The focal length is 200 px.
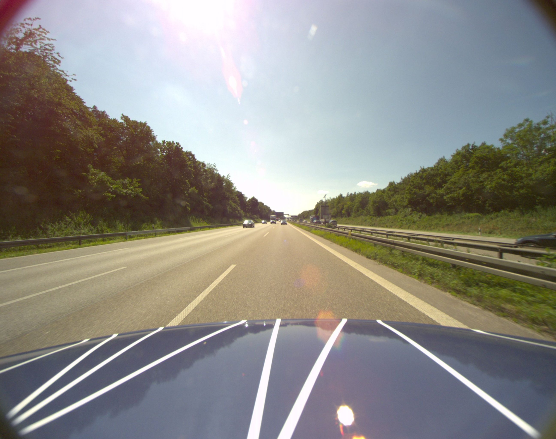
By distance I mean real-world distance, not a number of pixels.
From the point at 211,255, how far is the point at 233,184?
64.8m

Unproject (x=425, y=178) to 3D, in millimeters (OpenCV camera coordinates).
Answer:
(30558, -9098, 40844)

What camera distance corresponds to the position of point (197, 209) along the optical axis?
5047 centimetres

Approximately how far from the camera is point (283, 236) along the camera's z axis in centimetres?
1869

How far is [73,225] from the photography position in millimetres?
16994

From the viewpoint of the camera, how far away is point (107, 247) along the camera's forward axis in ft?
45.5

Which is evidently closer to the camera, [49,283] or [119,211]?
[49,283]

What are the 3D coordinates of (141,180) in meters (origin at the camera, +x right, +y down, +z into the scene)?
(-20.71, -6.20, 29.41)

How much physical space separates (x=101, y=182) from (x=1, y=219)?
9.23 m

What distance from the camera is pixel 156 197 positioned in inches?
1268

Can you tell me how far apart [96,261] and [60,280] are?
3229mm

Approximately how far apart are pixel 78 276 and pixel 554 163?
139 feet

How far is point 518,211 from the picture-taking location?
24.9m

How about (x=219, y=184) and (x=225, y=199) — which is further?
(x=225, y=199)

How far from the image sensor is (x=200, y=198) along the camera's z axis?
47116 millimetres

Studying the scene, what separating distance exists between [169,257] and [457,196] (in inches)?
1689

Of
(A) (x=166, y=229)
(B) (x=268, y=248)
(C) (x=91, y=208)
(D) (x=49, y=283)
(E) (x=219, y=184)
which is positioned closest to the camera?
(D) (x=49, y=283)

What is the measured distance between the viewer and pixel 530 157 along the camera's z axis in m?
27.9

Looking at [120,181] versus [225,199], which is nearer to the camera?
[120,181]

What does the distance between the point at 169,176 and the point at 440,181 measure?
5344 cm

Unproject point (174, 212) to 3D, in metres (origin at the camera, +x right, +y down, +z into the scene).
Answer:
(-18.92, -1.75, 35.41)

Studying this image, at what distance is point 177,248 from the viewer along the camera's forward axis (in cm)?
1222

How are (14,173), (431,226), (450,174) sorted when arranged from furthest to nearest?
(450,174), (431,226), (14,173)
